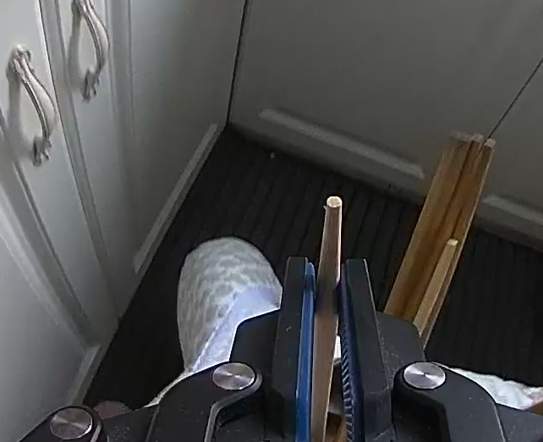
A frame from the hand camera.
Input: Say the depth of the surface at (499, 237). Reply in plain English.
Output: I'd estimate 41.2 inches.
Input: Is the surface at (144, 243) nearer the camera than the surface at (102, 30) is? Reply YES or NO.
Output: NO
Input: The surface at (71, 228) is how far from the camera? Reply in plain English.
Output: The depth is 18.9 inches.
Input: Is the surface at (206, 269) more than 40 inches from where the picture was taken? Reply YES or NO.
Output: NO
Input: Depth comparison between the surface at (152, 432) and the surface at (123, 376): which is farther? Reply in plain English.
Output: Looks like the surface at (123, 376).
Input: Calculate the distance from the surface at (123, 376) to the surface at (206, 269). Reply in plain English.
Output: Approximately 14.4 inches.
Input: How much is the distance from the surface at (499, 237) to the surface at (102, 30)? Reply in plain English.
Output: I'd say 37.2 inches.
